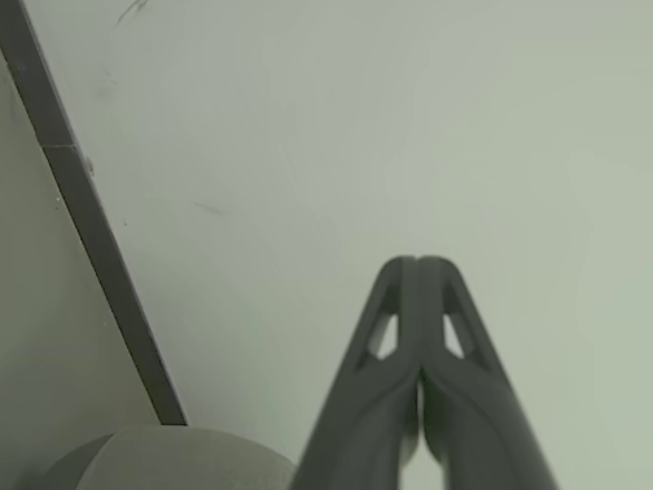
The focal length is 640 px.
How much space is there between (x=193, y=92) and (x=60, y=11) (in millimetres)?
120

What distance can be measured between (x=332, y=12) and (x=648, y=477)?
22.47 inches

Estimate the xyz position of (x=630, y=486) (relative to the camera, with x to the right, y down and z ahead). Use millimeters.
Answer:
(330, 266, 642)

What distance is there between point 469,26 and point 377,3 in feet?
0.228

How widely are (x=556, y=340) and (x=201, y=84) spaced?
37.8cm

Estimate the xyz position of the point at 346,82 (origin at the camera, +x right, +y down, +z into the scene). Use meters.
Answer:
(0.017, -0.126, 0.489)

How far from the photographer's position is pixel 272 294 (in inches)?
24.67

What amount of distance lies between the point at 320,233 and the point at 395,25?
19.4 centimetres

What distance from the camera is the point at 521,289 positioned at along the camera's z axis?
21.07 inches

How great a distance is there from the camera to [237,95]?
520 mm

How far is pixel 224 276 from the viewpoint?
63.0cm

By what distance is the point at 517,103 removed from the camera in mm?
460

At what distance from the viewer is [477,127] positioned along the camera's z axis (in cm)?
47.8

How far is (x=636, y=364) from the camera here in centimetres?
54.5

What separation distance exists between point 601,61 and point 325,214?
25.8cm

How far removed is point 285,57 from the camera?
0.494 m

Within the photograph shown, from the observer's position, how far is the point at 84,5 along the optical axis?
1.701 ft

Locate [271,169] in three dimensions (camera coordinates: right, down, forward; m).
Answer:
(-0.044, -0.064, 0.545)
